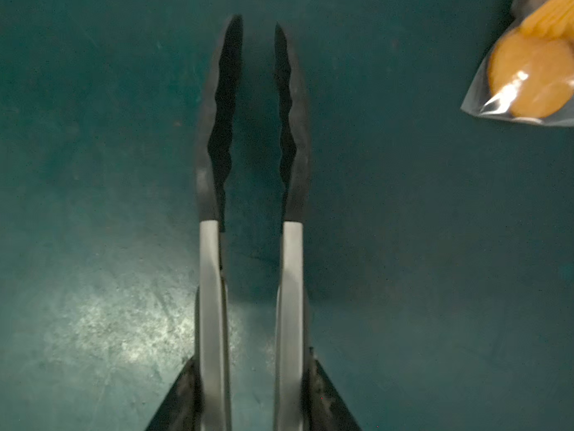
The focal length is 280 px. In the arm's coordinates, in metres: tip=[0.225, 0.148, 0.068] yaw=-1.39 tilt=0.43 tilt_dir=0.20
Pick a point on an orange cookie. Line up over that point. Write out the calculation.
Orange cookie: at (531, 63)
Spot straight below the gripper: (251, 315)
Error right in the picture ≈ 0.136 m
Error up in the picture ≈ 0.121 m
Picture right, in the arm's axes = (cos(yaw), sin(yaw)) = (cos(-1.39), sin(-1.39)) = (0.180, -0.984)
Picture up, in the arm's axes = (-sin(yaw), cos(yaw)) = (0.984, 0.180)
Move = error right × picture right + error up × picture up = 0.136 × (0.180, -0.984) + 0.121 × (0.984, 0.180) = (0.144, -0.112) m
Goal = tip + move = (0.225, 0.148) + (0.144, -0.112) = (0.369, 0.036) m
Distance to move = √(0.144² + (-0.112)²) = 0.182 m
Lined up before moving (within 0.02 m)? 0.182 ≥ 0.02, so no
